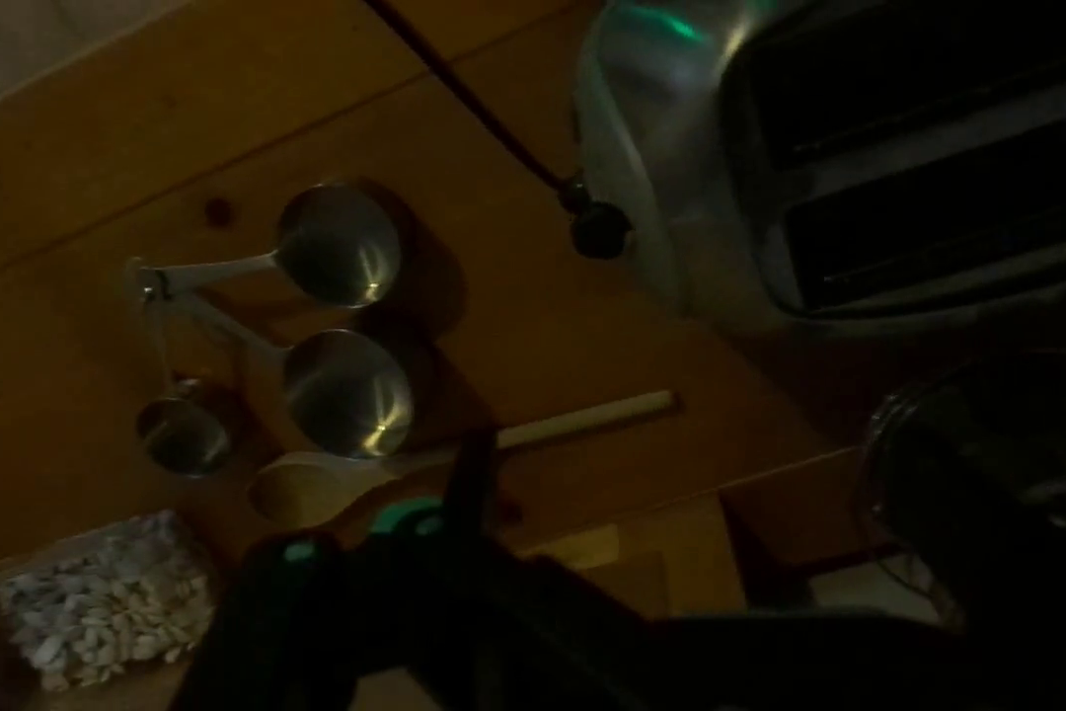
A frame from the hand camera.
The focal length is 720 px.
Of the two, the shallow round metal cup at pixel column 339, row 255 and the small metal cup at pixel column 189, row 423, the one nearest the camera is the shallow round metal cup.
The z-distance from the camera to the wooden spoon at pixel column 307, row 485 is 50.1 centimetres.
The camera sees the long handle at pixel column 185, row 277 at a depth of 44.4 centimetres.
From the small metal cup at pixel column 189, row 423 to the wooden spoon at pixel column 307, row 485 it is 8.6 centimetres.
For the shallow round metal cup at pixel column 339, row 255, the width is 7.0 centimetres.
The span of the small metal cup at pixel column 189, row 423 from edge to edge is 6.2 centimetres.
